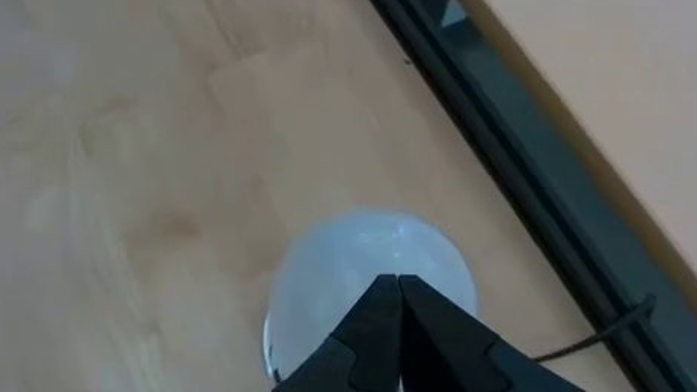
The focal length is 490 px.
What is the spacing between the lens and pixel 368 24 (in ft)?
1.070

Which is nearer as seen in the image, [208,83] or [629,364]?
[629,364]

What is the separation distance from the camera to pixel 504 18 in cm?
32.9

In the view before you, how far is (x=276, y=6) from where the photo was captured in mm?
327

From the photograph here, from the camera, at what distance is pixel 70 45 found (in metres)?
0.308

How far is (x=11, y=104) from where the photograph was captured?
0.292m

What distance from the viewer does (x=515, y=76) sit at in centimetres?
32.6

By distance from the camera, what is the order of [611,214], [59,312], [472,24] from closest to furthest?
[59,312]
[611,214]
[472,24]

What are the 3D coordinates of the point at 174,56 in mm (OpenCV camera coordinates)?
(-110, -88, 310)

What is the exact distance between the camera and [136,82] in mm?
302

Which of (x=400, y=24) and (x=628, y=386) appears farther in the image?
(x=400, y=24)

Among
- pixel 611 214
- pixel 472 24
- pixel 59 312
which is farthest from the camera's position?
pixel 472 24

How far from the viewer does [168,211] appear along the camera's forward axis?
275 mm

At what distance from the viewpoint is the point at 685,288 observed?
280mm

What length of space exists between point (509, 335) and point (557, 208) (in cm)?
7.5

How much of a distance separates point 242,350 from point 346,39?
202 millimetres

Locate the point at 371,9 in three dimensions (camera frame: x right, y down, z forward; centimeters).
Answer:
(1.6, -12.5, 33.1)

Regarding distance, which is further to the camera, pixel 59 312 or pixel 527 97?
pixel 527 97

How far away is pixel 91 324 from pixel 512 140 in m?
0.253

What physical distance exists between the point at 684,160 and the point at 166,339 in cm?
32.0

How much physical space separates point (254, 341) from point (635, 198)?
0.236m

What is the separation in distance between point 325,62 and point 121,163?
0.138 meters

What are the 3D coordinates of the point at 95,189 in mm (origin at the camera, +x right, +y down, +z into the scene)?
(-144, -4, 277)
